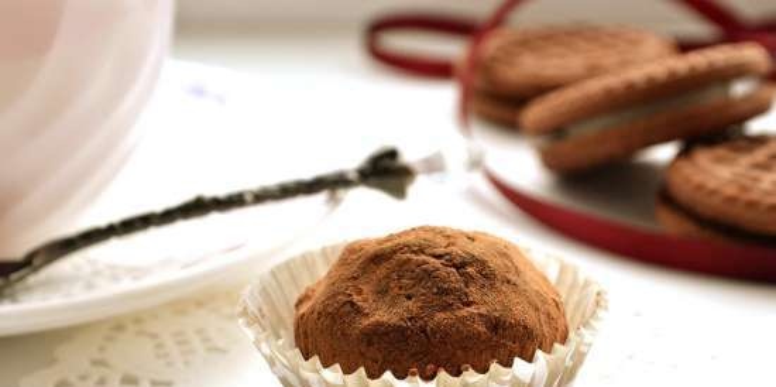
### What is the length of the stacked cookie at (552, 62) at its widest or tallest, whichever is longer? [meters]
About 0.042 m

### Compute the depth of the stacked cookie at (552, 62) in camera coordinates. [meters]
About 0.404 m

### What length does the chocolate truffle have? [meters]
About 0.035 m

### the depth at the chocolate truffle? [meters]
About 0.256 m

